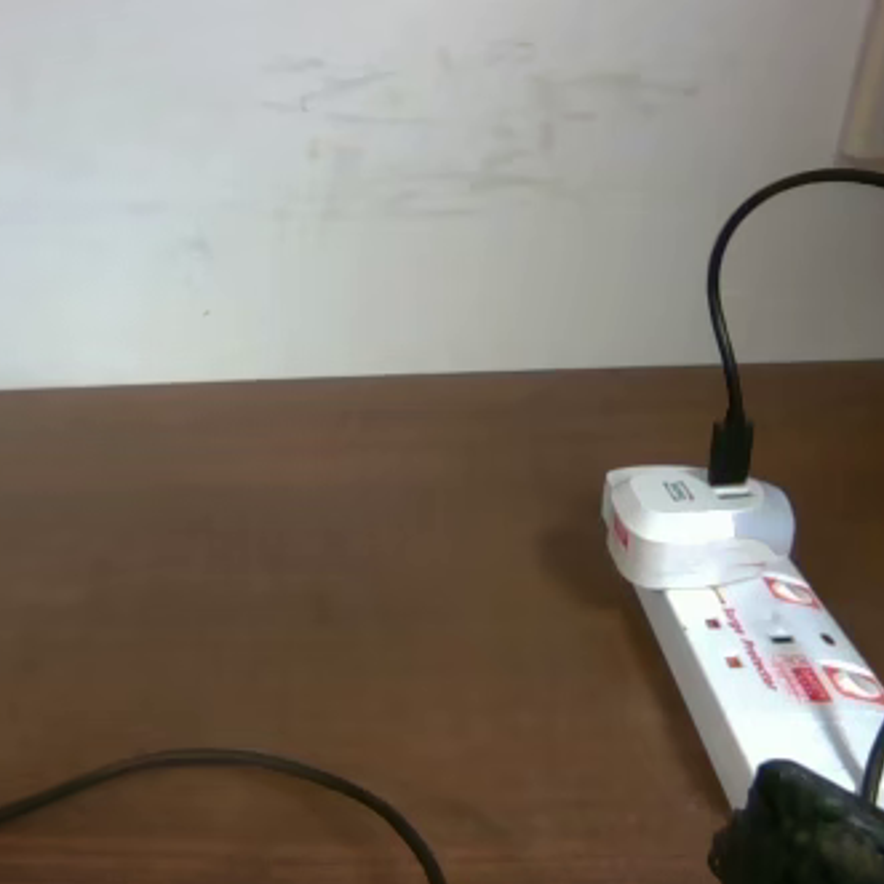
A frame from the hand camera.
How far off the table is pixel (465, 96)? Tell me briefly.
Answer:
Relative to the table, the height of pixel (465, 96) is 18.6 cm.
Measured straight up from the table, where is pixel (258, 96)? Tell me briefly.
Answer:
Measured up from the table, pixel (258, 96) is at 19.1 cm.
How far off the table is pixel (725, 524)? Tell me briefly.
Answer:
Relative to the table, the height of pixel (725, 524) is 5.5 cm.
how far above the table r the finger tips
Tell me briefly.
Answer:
To bring its tips level with the table, the hand must descend 17.0 cm.
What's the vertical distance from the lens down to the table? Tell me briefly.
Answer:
The camera is 24.7 cm above the table.
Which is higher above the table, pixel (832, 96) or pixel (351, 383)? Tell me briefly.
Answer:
Of pixel (832, 96) and pixel (351, 383), pixel (832, 96) is higher.
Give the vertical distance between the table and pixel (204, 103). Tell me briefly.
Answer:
Measured up from the table, pixel (204, 103) is at 18.9 cm.
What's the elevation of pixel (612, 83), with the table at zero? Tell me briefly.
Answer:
Measured up from the table, pixel (612, 83) is at 19.1 cm.
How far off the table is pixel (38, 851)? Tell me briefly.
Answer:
Pixel (38, 851) is 0.0 cm above the table.
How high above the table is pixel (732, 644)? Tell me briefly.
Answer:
Measured up from the table, pixel (732, 644) is at 2.6 cm.
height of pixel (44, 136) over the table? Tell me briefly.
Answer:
Measured up from the table, pixel (44, 136) is at 17.3 cm.
